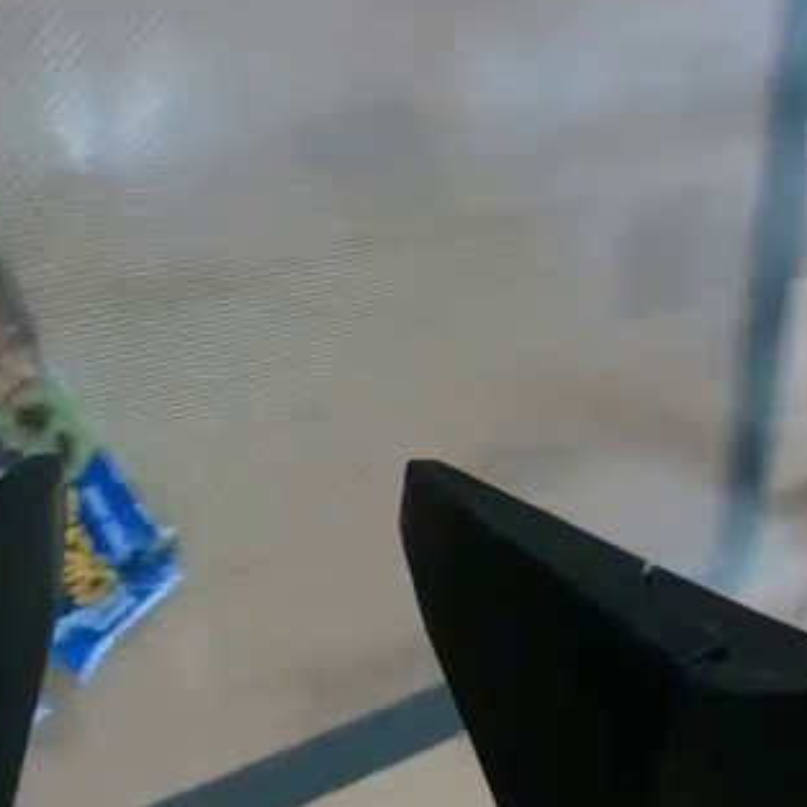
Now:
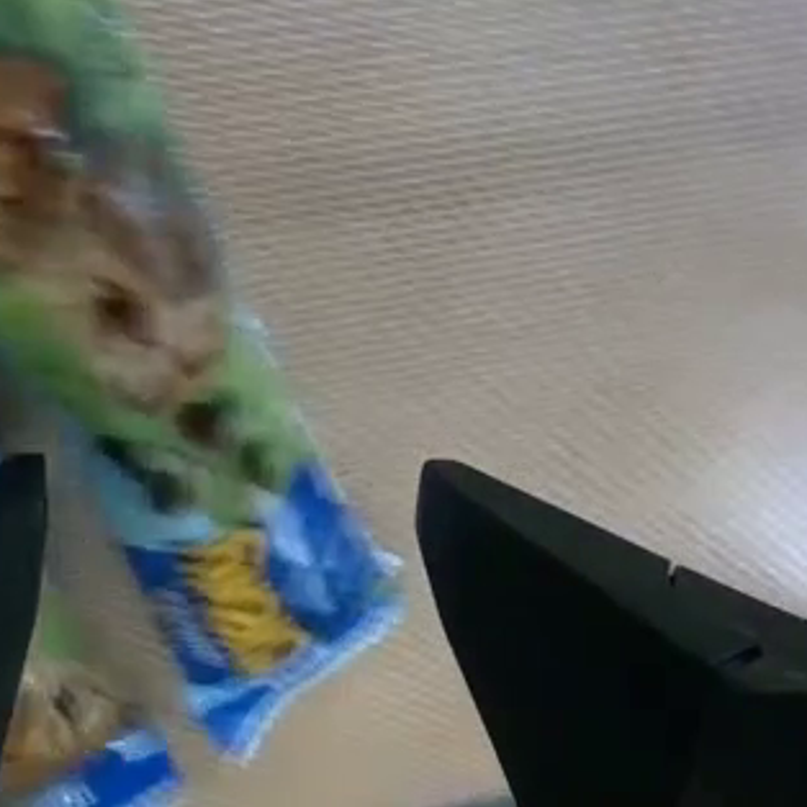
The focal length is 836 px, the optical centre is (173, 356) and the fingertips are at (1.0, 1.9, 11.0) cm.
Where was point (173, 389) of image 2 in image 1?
[10, 398]
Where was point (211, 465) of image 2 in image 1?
[37, 447]
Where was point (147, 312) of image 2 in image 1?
out of view
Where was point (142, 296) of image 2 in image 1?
out of view
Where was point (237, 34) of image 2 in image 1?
[40, 215]
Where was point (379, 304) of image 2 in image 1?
[131, 363]
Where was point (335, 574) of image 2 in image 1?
[129, 533]
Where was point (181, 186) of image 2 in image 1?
[9, 292]
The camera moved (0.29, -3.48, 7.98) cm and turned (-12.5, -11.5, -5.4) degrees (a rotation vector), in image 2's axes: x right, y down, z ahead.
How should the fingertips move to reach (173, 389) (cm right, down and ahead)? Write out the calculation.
Same point in image 1: (10, 398)
Lens distortion: small
With the camera's turn undone = (10, 398) rotated by (12.5, 11.5, 5.4) degrees = (185, 207)
Shift in y = 207 - 389 = -182 px
Pixels from centre = 207 - 356 = -149 px
Depth = (focal length * move down - pixels from centre * move ahead) / shift = (836 * (-3.48) - (-149) * 7.98) / (-182) = (-2909.28 - (-1189.02)) / (-182) = -1720.26 / (-182) = 9.5 cm
Right of the camera = (x - centre x) * depth / focal length = (173 - 173) * 9.5 / 836 = 0.0 cm
Down from the camera = (y - centre y) * depth / focal length = (389 - 356) * 9.5 / 836 = 0.4 cm
From the fingertips = (right, down, depth) - fingertips = (0.0, 0.4, 9.5) - (1.0, 1.9, 11.0) = (-1.0, -1.5, -1.5) cm
Between the fingers? no
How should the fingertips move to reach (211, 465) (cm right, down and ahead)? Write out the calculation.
Same point in image 1: (37, 447)
Lens distortion: small
With the camera's turn undone = (37, 447) rotated by (12.5, 11.5, 5.4) degrees = (207, 258)
Shift in y = 258 - 465 = -207 px
Pixels from centre = 258 - 356 = -98 px
Depth = (focal length * move down - pixels from centre * move ahead) / shift = (836 * (-3.48) - (-98) * 7.98) / (-207) = (-2909.28 - (-782.04)) / (-207) = -2127.24 / (-207) = 10.3 cm
Right of the camera = (x - centre x) * depth / focal length = (211 - 173) * 10.3 / 836 = 0.5 cm
Down from the camera = (y - centre y) * depth / focal length = (465 - 356) * 10.3 / 836 = 1.3 cm
From the fingertips = (right, down, depth) - fingertips = (0.5, 1.3, 10.3) - (1.0, 1.9, 11.0) = (-0.5, -0.6, -0.7) cm
Between the fingers? yes
